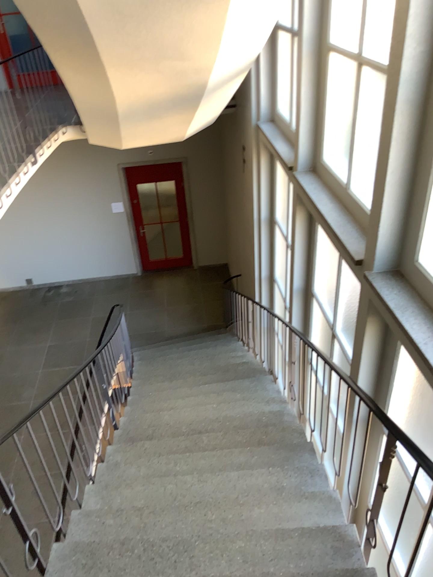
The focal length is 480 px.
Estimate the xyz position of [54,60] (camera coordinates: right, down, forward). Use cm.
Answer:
(-114, -156, 337)

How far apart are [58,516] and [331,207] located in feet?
8.68

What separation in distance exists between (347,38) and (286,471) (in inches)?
113

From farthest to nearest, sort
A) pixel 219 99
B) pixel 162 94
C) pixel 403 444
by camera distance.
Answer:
pixel 219 99 > pixel 162 94 > pixel 403 444

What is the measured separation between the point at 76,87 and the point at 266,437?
10.5 feet

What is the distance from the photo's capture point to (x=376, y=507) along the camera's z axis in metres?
2.30

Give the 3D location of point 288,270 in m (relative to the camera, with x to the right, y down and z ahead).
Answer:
(0.74, -0.12, 4.84)

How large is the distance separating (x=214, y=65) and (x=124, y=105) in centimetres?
105

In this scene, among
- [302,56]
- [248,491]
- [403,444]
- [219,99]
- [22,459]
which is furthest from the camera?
[219,99]

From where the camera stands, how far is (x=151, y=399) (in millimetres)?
4867

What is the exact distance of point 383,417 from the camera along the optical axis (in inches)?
81.1

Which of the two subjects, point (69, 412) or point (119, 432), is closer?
point (69, 412)

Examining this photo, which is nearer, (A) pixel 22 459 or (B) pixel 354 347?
(A) pixel 22 459

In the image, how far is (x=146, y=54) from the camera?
309 cm

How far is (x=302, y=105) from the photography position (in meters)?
3.91

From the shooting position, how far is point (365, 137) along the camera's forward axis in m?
3.03

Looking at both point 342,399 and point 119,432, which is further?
point 119,432

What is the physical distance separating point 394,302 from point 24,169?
3.68m

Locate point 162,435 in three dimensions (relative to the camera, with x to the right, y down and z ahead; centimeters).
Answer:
(-44, 127, 395)

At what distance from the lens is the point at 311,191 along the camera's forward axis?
3.85 metres

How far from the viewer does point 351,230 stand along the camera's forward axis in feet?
10.2

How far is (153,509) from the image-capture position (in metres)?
2.87

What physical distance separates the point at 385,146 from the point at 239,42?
5.12 ft
